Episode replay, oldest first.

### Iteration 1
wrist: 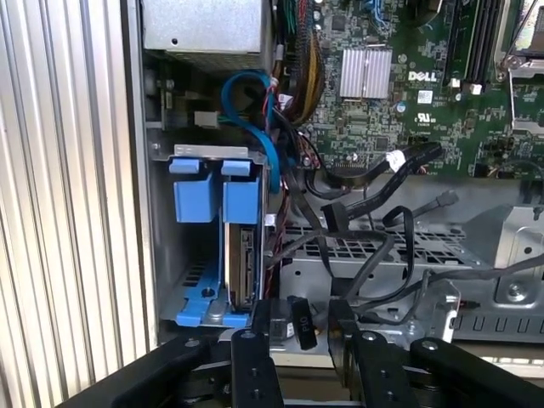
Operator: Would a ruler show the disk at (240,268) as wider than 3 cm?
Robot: no

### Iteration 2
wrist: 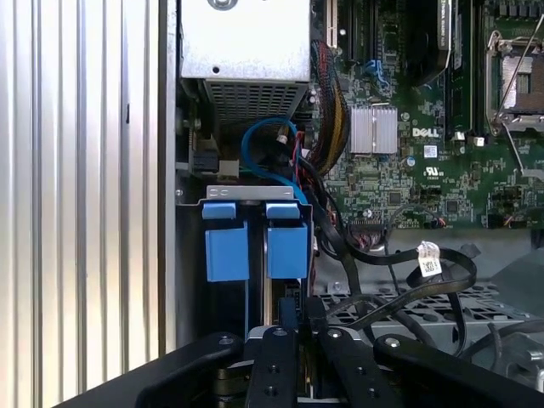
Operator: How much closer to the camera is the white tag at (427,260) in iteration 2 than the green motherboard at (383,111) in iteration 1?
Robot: 11.1 cm
